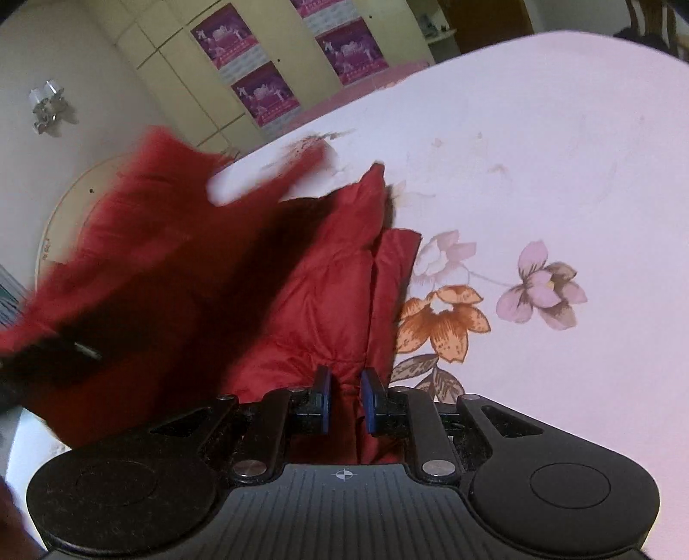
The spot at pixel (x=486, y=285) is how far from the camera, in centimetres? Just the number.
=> 19.2
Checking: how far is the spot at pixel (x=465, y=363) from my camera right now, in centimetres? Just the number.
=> 16.6
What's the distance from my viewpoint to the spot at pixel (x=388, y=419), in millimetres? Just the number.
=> 90
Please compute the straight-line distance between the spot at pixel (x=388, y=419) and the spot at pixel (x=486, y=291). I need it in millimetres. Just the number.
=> 131
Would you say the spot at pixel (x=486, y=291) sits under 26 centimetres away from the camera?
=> Yes
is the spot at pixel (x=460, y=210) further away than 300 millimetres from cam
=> No
